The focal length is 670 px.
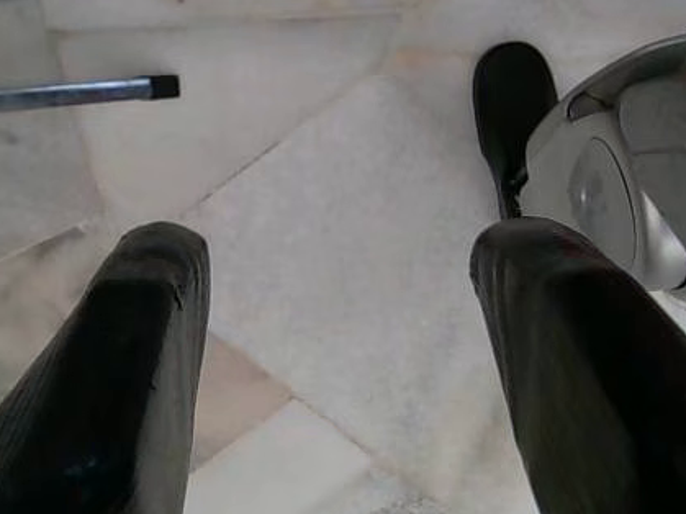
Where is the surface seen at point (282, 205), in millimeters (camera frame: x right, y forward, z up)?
(-60, 653, 52)

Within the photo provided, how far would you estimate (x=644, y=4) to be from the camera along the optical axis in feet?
1.899

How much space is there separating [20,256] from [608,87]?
619 mm

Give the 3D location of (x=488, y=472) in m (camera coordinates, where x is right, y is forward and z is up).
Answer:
(0.150, 0.716, -0.221)

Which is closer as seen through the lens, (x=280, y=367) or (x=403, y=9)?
(x=403, y=9)

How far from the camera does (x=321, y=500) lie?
0.750 m

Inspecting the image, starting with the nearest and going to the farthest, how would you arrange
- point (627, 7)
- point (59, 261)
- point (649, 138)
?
point (649, 138), point (627, 7), point (59, 261)

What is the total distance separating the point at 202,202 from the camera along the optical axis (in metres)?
0.658

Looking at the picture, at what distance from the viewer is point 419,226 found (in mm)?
648

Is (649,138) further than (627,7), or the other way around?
(627,7)

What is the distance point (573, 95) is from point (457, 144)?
0.985 ft

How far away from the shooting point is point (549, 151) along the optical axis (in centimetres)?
41.2

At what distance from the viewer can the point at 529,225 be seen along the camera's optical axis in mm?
98

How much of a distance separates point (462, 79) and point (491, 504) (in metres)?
0.442

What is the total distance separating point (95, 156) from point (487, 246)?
2.048 ft

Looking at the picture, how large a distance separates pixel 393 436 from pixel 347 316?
14.0 centimetres

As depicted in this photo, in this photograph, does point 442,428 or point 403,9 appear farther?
point 442,428

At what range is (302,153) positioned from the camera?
0.637 m

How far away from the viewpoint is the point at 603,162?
11.56 inches

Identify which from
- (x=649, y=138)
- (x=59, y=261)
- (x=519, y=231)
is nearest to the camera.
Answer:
(x=519, y=231)

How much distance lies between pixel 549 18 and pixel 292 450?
0.507m

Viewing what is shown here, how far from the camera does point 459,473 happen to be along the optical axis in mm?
720

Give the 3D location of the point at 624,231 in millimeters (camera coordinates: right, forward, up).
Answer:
(116, 282, 11)
